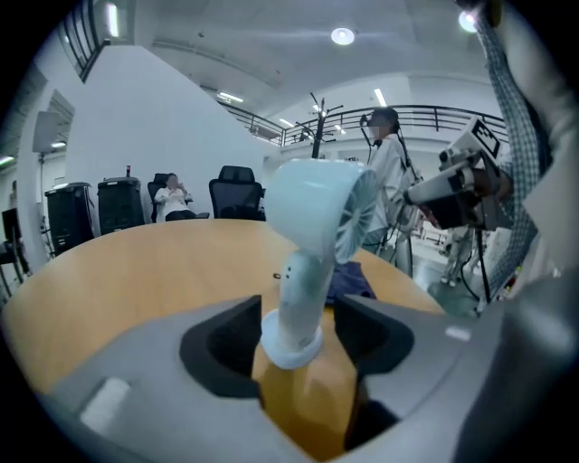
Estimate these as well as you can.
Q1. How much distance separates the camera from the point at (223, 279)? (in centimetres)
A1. 22.2

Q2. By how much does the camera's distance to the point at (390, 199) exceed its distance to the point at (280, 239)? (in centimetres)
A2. 18.2

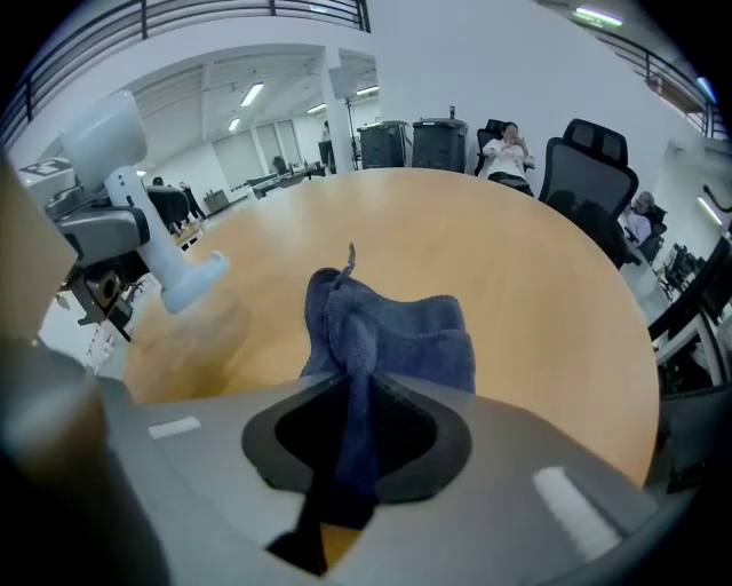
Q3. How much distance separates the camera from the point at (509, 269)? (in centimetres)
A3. 16.0

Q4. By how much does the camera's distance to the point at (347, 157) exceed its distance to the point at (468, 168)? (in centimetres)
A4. 38.9

